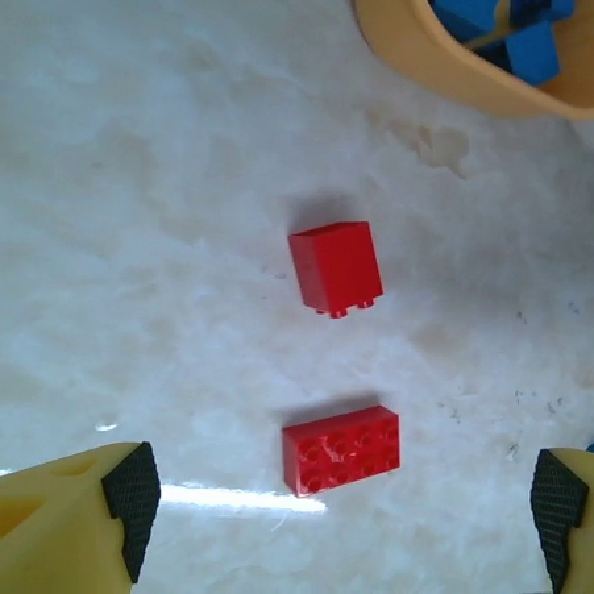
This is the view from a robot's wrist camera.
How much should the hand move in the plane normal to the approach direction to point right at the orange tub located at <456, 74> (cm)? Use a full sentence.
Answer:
The alignment correction needed for the orange tub located at <456, 74> in gripper coordinates is 5.4cm to the right and 5.2cm up.
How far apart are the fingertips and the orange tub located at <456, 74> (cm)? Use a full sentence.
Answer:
The Euclidean distance from the gripper fingertips to the orange tub located at <456, 74> is 21.8cm.
